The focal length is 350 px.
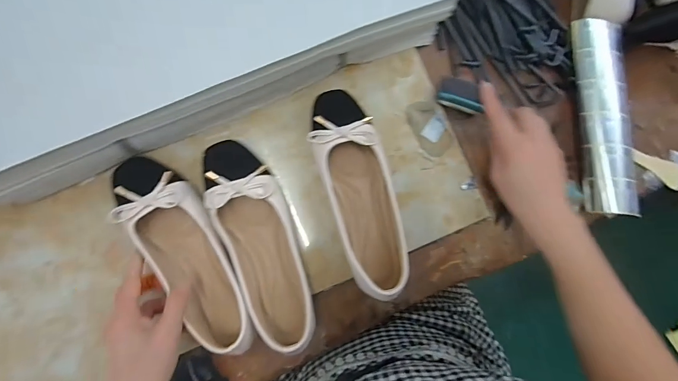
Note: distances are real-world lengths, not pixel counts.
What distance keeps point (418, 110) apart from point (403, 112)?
1.9 cm

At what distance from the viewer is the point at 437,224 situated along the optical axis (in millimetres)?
432

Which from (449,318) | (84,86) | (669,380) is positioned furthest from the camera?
(449,318)

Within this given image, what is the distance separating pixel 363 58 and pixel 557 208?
27.9 centimetres

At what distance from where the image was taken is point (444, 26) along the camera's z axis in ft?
1.496

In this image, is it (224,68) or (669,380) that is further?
(224,68)

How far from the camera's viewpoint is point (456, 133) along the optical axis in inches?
17.86

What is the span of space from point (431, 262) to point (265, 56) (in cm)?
35.7

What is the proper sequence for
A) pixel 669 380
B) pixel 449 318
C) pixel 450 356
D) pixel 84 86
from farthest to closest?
pixel 449 318 → pixel 450 356 → pixel 84 86 → pixel 669 380

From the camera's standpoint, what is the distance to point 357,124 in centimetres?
39.2

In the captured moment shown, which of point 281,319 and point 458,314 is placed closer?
point 281,319

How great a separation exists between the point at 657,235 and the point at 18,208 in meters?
2.156

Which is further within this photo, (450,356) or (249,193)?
(450,356)

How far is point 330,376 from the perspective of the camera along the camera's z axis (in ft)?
1.361

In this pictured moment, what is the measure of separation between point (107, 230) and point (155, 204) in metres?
0.100

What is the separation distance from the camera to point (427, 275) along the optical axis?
43.6cm

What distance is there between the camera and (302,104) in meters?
0.425

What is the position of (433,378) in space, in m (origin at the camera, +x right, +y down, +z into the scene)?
(0.082, 0.164, 0.302)

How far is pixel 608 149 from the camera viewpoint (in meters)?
0.427

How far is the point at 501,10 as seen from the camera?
0.445 metres

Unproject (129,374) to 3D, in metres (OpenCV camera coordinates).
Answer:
(-0.186, 0.164, 0.307)

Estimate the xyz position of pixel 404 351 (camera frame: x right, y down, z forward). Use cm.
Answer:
(7.9, 19.3, 41.4)

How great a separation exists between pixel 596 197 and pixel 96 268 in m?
0.617
